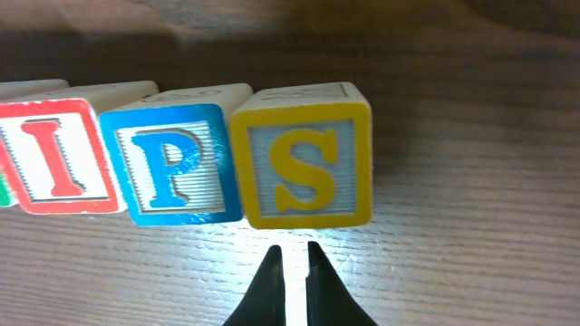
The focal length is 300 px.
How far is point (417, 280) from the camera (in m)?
0.110
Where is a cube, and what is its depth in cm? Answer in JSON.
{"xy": [301, 125], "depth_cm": 6.1}
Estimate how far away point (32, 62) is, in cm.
9.3
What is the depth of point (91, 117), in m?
0.066
